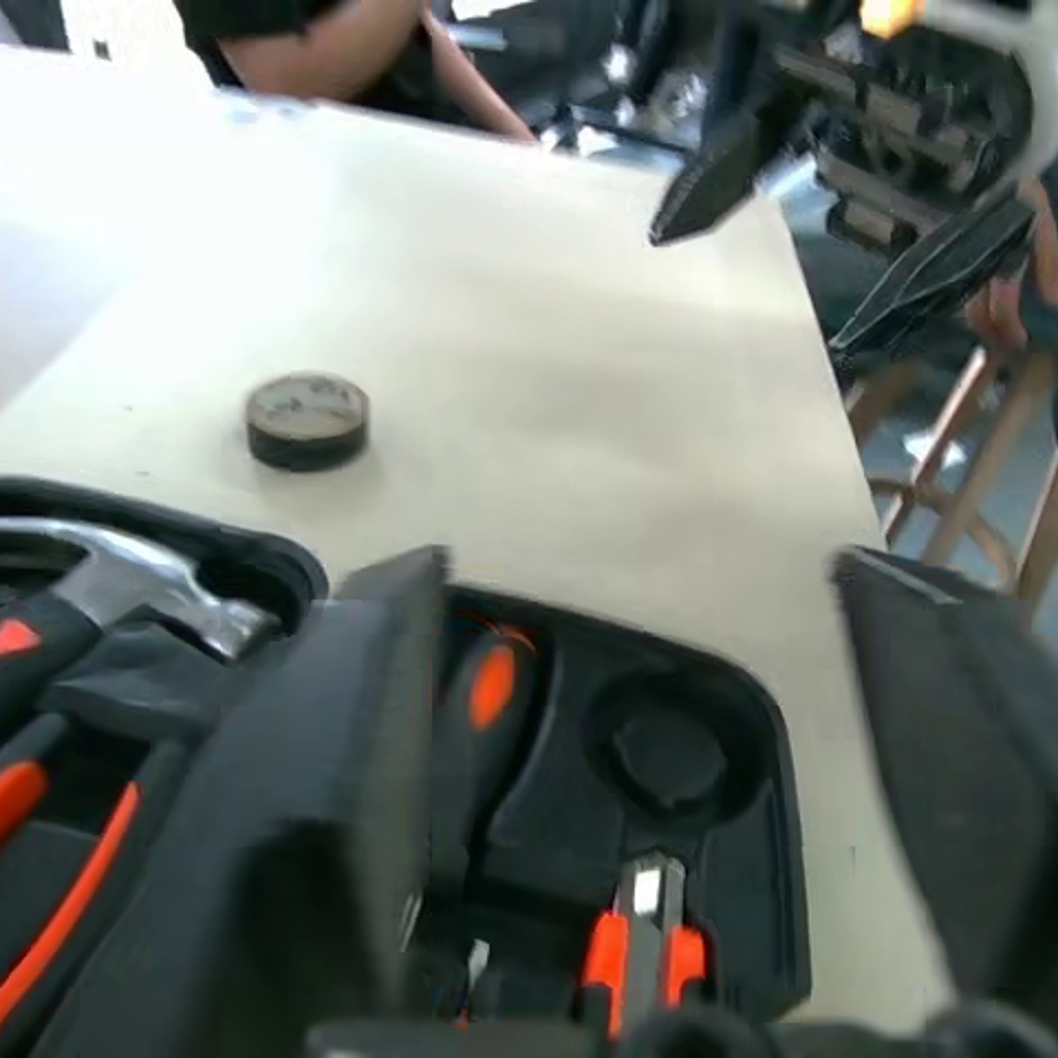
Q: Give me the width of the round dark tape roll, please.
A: about 1.8 inches
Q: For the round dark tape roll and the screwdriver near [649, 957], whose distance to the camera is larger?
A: the round dark tape roll
